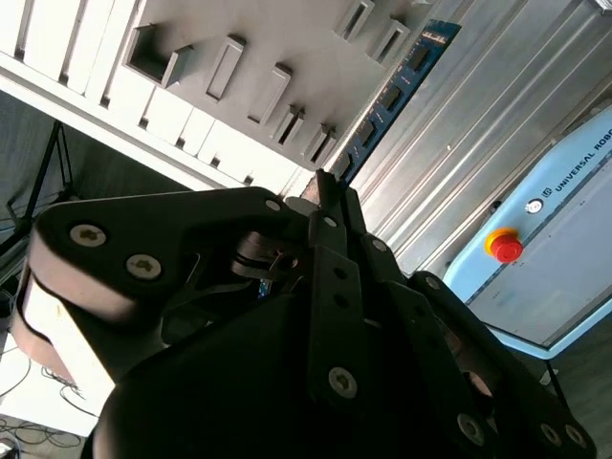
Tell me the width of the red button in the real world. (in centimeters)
2.8 centimeters.
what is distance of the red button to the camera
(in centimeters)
38.5 centimeters.
